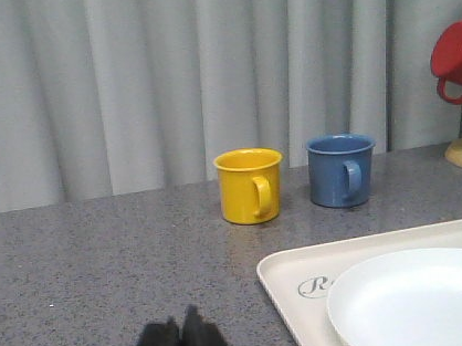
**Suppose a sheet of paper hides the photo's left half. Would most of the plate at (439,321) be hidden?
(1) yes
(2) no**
2

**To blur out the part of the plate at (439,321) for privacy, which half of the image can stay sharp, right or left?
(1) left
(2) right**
1

